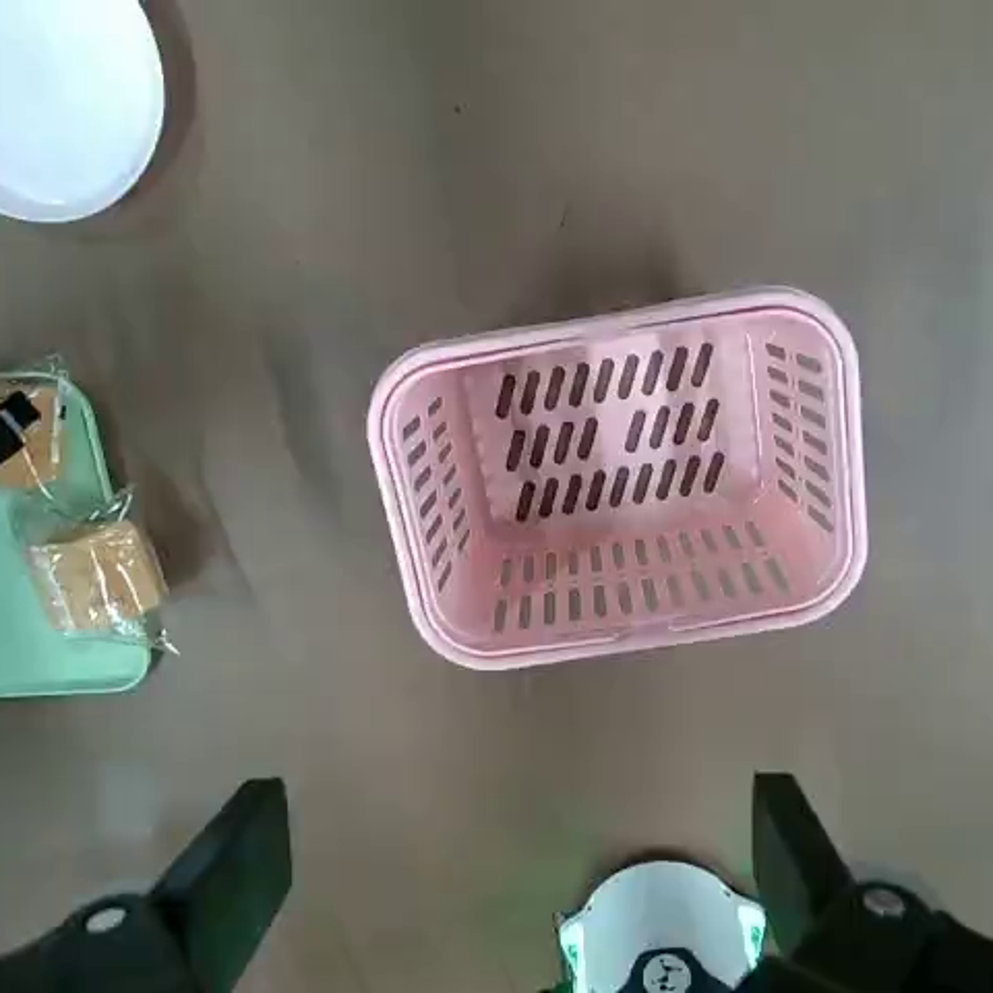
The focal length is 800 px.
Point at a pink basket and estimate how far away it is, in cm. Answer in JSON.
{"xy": [621, 480], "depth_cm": 61.3}
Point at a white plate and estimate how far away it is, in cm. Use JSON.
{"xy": [34, 94], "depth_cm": 53.5}
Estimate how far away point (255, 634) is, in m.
0.659
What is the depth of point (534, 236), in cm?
56.2
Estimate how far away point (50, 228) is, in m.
0.564
